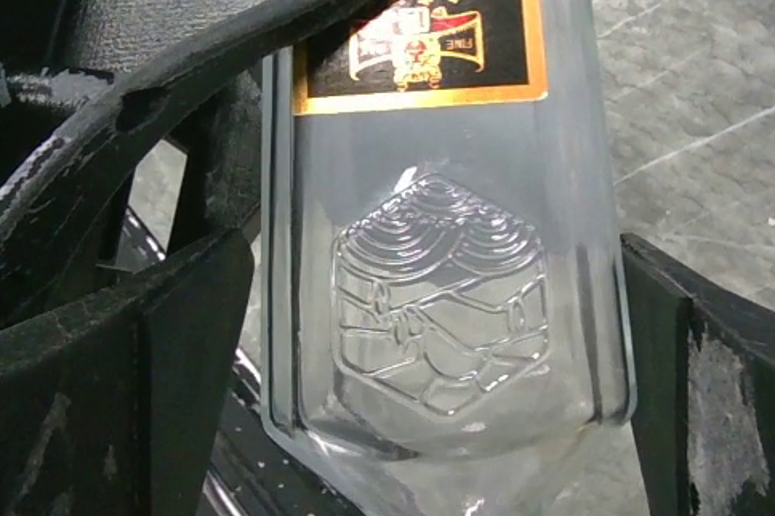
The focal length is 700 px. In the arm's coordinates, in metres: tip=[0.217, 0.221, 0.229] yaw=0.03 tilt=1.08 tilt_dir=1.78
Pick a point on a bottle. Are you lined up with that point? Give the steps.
Bottle: pixel (447, 387)
Where the gripper would land if lowered vertically: (426, 247)
Gap right in the image ≈ 0.014 m
Gap up in the image ≈ -0.024 m
Image right, in the arm's axes = (cos(yaw), sin(yaw)) = (cos(0.03), sin(0.03)) = (1.000, 0.030)
Image up, in the arm's axes = (-sin(yaw), cos(yaw)) = (-0.030, 1.000)
Move = gap right * image right + gap up * image up = 0.014 * (1.000, 0.030) + (-0.024) * (-0.030, 1.000) = (0.015, -0.024) m
Goal = tip + move = (0.217, 0.221) + (0.015, -0.024) = (0.232, 0.197) m
Length of the move = sqrt(0.015^2 + (-0.024)^2) = 0.028 m
Lined up (within 0.02 m)? 0.028 >= 0.02, so no
